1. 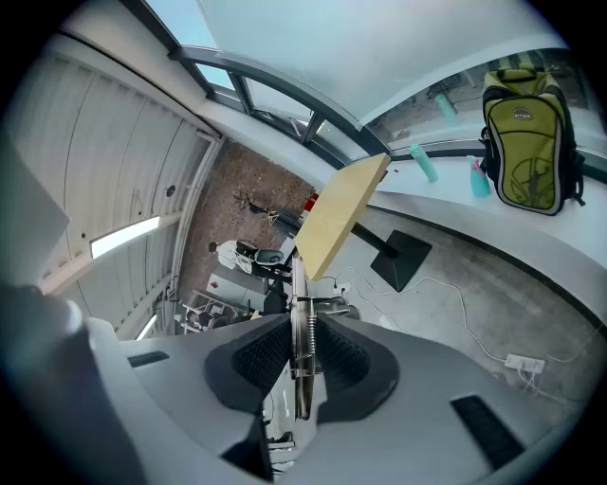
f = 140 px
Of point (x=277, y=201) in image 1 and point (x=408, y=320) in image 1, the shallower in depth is point (x=408, y=320) in image 1.
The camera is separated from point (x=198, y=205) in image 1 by 2.86 metres.
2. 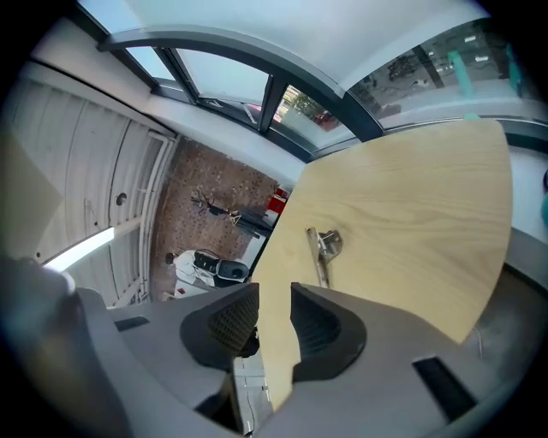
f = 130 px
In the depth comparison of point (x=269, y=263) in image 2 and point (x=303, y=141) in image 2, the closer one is point (x=269, y=263) in image 2.
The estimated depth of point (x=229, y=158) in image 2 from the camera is 2.42 metres.
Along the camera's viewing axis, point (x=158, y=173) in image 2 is 1.88 metres out.
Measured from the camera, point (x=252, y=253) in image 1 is 2.35 metres away.
